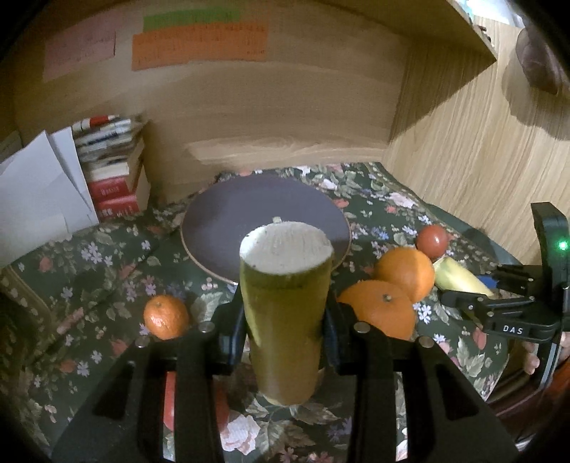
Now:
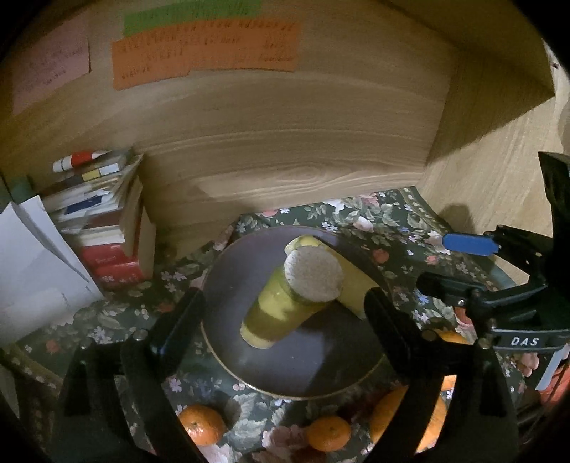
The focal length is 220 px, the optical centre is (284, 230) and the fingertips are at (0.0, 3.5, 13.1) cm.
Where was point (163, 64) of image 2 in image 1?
[169, 54]
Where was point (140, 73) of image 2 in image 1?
[152, 59]
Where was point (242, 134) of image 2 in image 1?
[225, 108]
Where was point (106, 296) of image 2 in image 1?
[103, 221]
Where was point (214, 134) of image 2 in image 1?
[204, 107]
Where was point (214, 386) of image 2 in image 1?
[185, 288]
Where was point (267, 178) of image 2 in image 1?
[244, 146]
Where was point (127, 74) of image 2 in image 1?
[142, 60]
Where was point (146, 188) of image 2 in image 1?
[146, 148]
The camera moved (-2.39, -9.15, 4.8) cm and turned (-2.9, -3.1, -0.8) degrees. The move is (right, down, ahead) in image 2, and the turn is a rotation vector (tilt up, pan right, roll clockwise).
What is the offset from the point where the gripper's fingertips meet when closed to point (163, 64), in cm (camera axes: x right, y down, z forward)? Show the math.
Same point in image 1: (169, 54)
Lens distortion: too large to triangulate
Depth ≈ 15.0 cm
Right of the camera ≈ -12.5 cm
Down from the camera ≈ -16.9 cm
Offset = (right, down, depth) − fingertips = (-12.5, -16.9, 15.0) − (0.0, 3.5, 13.1) = (-12.5, -20.4, 1.9) cm
Would closing now pinch that exact spot? no
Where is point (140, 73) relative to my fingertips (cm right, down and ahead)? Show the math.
Same point in image 1: (152, 59)
Lens distortion: too large to triangulate
Depth ≈ 14.5 cm
Right of the camera ≈ -15.0 cm
Down from the camera ≈ -16.3 cm
Offset = (right, down, depth) − fingertips = (-15.0, -16.3, 14.5) − (0.0, 3.5, 13.1) = (-15.0, -19.8, 1.4) cm
Would closing now pinch that exact spot? no
